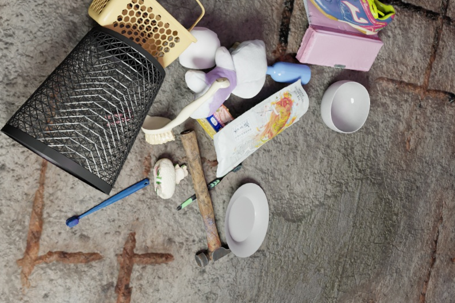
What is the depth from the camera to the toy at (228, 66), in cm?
108.3
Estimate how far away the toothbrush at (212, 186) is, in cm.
120.6
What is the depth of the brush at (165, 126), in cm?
102.4
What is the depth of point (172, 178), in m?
1.104
